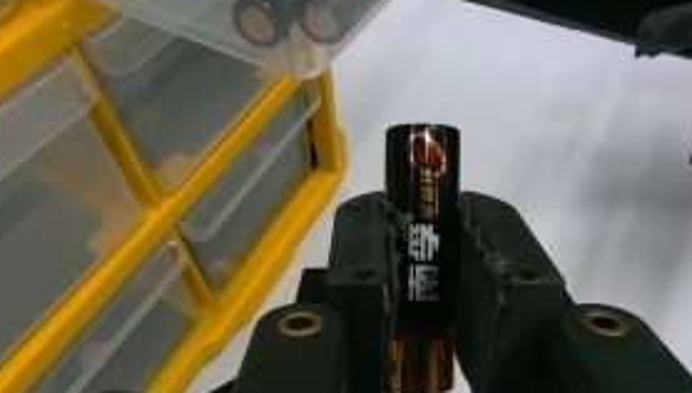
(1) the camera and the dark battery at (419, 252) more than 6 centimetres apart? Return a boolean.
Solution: true
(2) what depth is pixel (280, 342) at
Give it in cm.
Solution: 6.6 centimetres
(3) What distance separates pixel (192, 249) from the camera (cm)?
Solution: 27.3 centimetres
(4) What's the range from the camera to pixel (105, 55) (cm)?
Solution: 17.8 centimetres
